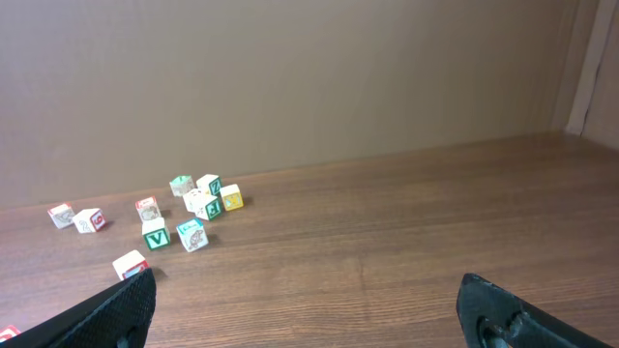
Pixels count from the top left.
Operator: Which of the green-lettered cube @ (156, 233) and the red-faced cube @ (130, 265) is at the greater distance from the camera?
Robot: The green-lettered cube.
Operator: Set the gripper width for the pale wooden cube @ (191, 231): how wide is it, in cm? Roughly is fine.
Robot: Roughly 3 centimetres.
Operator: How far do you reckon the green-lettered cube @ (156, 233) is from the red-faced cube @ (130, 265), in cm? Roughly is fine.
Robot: Roughly 7 centimetres.
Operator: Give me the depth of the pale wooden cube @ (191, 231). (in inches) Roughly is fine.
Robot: Roughly 16 inches.
